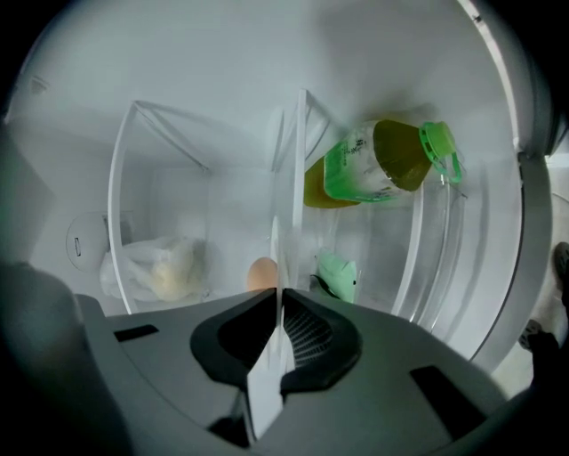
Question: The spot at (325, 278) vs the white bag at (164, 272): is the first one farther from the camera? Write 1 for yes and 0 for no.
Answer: 1

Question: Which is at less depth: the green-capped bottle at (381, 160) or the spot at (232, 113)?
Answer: The green-capped bottle at (381, 160).

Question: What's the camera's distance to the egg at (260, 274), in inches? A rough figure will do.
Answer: I'd estimate 6 in.

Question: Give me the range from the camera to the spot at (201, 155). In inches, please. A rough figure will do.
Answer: Roughly 10 in from the viewpoint.

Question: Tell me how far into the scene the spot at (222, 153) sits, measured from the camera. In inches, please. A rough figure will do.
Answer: The camera is 10 in from the spot at (222, 153).

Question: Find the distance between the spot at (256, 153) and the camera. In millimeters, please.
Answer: Approximately 261 mm.

